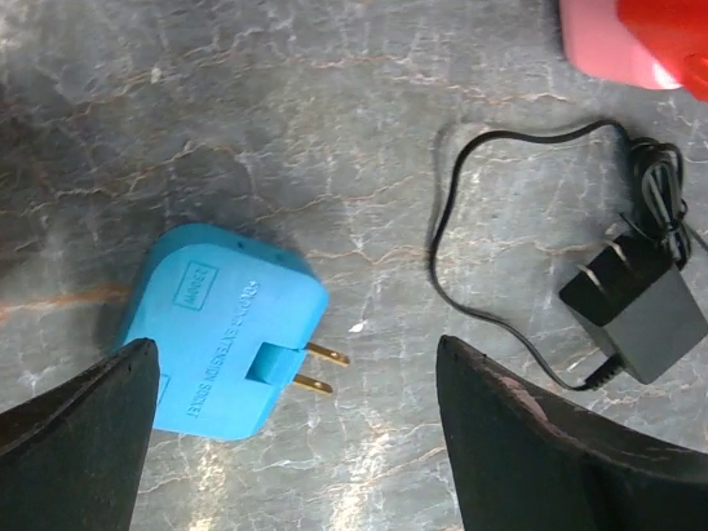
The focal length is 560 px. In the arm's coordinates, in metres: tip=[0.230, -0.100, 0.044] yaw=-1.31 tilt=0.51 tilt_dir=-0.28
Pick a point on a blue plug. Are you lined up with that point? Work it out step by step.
Blue plug: pixel (230, 296)
Going straight down, the gripper lands at: (275, 313)
Gap right in the picture ≈ -0.012 m
Gap up in the picture ≈ 0.007 m
Picture right, in the arm's axes = (cos(yaw), sin(yaw)) = (cos(-1.31), sin(-1.31)) = (0.258, -0.966)
Picture up, in the arm's axes = (-sin(yaw), cos(yaw)) = (0.966, 0.258)
Move = gap right × picture right + gap up × picture up = -0.012 × (0.258, -0.966) + 0.007 × (0.966, 0.258) = (0.004, 0.013) m
Goal = tip + move = (0.230, -0.100) + (0.004, 0.013) = (0.234, -0.087) m
Length of the move = √(0.004² + 0.013²) = 0.014 m
Lined up (within 0.02 m)? 0.014 < 0.02, so yes
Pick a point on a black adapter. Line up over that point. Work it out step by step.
Black adapter: pixel (629, 300)
Going straight down, the gripper lands at: (275, 313)
Gap right in the picture ≈ 0.129 m
Gap up in the picture ≈ -0.011 m, after correcting for the viewing angle (in raw pixels, the point is above the landing spot)
Picture right, in the arm's axes = (cos(yaw), sin(yaw)) = (cos(-1.31), sin(-1.31)) = (0.258, -0.966)
Picture up, in the arm's axes = (-sin(yaw), cos(yaw)) = (0.966, 0.258)
Move = gap right × picture right + gap up × picture up = 0.129 × (0.258, -0.966) + (-0.011) × (0.966, 0.258) = (0.023, -0.127) m
Goal = tip + move = (0.230, -0.100) + (0.023, -0.127) = (0.253, -0.227) m
Length of the move = √(0.023² + (-0.127)²) = 0.129 m
Already lined up (within 0.02 m)? 0.129 ≥ 0.02, so no
